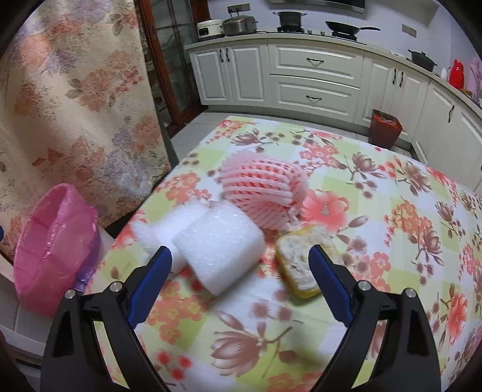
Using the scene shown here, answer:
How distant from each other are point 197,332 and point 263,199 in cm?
15.1

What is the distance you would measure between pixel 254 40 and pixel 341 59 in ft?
2.215

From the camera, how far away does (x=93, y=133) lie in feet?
1.049

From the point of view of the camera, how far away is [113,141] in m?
0.394

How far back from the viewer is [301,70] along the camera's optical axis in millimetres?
1123

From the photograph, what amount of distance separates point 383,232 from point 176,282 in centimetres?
25.7

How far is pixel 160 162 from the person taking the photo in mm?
576

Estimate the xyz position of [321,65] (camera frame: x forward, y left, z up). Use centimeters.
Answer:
(101.6, -60.1, 98.1)

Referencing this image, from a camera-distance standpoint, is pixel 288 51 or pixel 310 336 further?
pixel 288 51

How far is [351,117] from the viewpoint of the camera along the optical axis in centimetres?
120.5

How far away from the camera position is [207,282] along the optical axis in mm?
131

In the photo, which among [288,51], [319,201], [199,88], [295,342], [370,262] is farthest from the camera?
[199,88]

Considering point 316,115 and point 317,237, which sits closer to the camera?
point 317,237

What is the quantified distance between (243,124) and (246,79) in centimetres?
131.9

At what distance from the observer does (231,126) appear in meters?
0.374

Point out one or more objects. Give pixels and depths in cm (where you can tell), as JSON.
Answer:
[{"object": "pink foam fruit net", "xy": [262, 190]}, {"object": "floral tablecloth", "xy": [377, 211], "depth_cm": 20.0}, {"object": "yellow sponge-like scrap", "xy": [301, 265], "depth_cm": 14.9}, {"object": "dark red-lined bin", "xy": [385, 126], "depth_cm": 93.5}]

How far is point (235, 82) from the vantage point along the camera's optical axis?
1430 millimetres

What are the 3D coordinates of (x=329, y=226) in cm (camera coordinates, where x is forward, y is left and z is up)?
(20.1, -10.6, -3.3)
